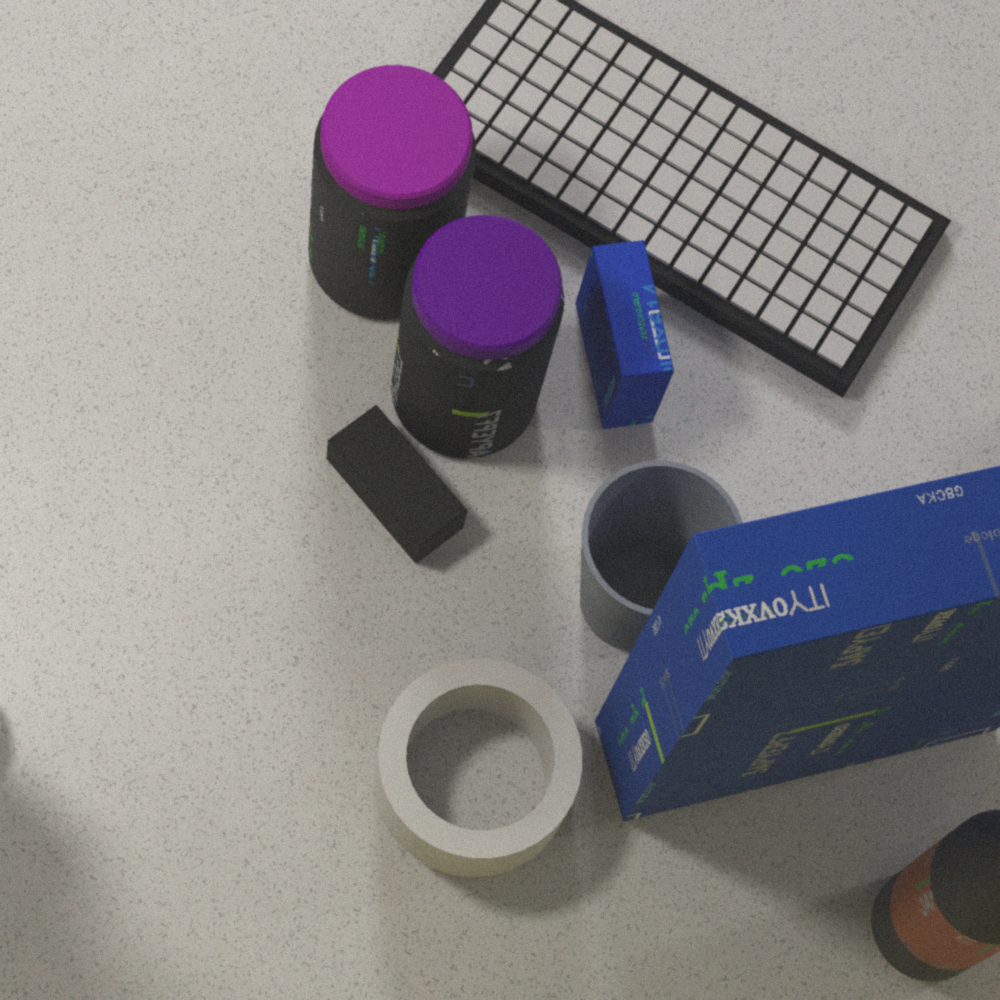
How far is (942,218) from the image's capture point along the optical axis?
1.372 meters

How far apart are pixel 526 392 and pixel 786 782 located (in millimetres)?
250

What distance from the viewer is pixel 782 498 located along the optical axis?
1.316m

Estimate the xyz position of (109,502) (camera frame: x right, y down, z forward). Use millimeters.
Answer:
(-211, 1, 1276)

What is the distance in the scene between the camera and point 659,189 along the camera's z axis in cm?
135.7

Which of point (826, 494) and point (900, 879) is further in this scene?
point (826, 494)

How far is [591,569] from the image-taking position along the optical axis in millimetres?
1181

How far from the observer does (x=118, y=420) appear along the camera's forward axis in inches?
50.90

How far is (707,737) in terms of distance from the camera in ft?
3.589

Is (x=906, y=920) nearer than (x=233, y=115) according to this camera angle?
Yes

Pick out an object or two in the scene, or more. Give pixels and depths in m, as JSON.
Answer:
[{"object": "box", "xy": [623, 334], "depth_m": 1.259}]

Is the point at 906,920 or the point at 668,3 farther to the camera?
the point at 668,3

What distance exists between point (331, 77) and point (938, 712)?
0.514 m

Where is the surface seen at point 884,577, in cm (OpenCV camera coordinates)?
(16.0, 3.2, 98.1)

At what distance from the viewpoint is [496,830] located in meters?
1.186

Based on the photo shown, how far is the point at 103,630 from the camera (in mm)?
1251

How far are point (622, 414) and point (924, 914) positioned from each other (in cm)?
32.4

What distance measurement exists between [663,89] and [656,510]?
279mm
